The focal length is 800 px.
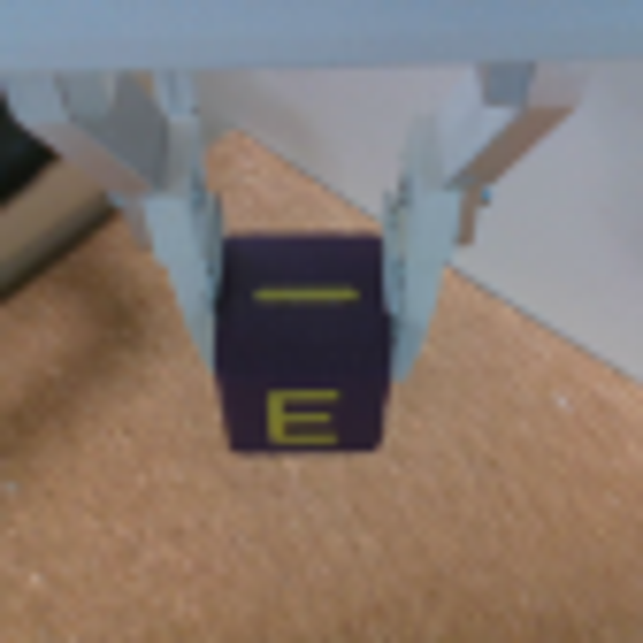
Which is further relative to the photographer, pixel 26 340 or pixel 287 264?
pixel 26 340

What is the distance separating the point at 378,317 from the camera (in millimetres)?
171

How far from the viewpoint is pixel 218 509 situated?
41.8 cm

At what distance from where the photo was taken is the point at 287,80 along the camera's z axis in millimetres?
489

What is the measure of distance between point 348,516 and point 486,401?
104 millimetres

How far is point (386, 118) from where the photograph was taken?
45.5cm

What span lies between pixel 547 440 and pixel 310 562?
0.480 feet

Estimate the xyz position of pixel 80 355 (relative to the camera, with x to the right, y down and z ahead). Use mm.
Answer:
(-142, 19, 463)

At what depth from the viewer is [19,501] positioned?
0.417 m

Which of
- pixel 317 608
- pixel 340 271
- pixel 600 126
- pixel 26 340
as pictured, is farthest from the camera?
pixel 26 340

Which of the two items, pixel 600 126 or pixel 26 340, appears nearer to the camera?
pixel 600 126

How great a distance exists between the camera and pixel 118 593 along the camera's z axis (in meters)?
0.394

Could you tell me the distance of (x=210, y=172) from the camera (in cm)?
53.8

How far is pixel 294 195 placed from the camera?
53.0cm

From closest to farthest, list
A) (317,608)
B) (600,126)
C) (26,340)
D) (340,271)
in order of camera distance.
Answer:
1. (340,271)
2. (600,126)
3. (317,608)
4. (26,340)

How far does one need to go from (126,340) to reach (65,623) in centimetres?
15.6

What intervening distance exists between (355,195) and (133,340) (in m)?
0.169

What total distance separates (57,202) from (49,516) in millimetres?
187

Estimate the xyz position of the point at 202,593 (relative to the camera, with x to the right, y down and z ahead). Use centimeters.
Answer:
(-6.2, 13.2, 39.5)

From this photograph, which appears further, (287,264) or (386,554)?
(386,554)

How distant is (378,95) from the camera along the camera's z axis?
1.467ft

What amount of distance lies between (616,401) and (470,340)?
8.8cm

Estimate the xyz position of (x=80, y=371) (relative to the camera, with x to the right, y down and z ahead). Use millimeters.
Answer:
(-141, 28, 457)
